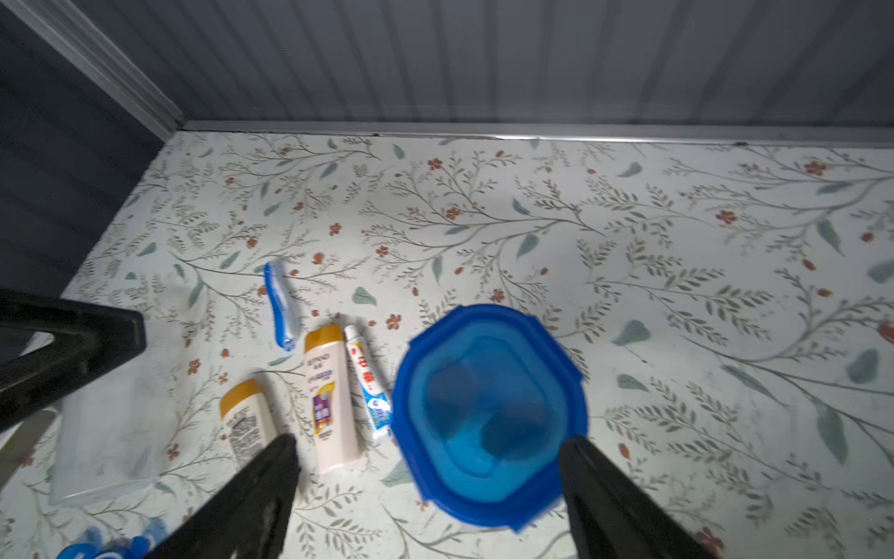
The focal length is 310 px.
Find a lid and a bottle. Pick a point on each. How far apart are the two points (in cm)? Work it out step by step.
Lid: at (489, 394), depth ≈ 14.4 cm
Bottle: at (324, 342), depth ≈ 30.8 cm
Difference across the image ≈ 13.3 cm
Depth difference = 30.8 - 14.4 = 16.4 cm
Straight-line distance = √(difference across the image² + depth difference²) = √(13.3² + 16.4²) = 21.1 cm
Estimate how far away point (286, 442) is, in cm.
9.1
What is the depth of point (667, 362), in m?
0.262
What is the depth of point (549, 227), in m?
0.334
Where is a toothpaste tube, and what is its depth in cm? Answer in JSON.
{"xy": [377, 406], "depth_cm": 28.7}
